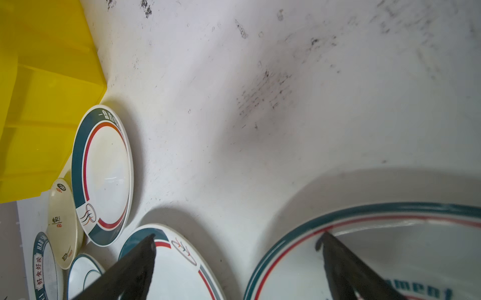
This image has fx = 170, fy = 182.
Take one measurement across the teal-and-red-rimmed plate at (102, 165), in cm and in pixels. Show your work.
Physical size ≈ 17.9 cm
Edges: (100, 105), (104, 246)
Size in pixels = √((104 - 100)² + (246 - 105)²) = 141 px
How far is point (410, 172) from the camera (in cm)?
9.0
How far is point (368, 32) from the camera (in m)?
0.099
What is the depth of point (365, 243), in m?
0.099
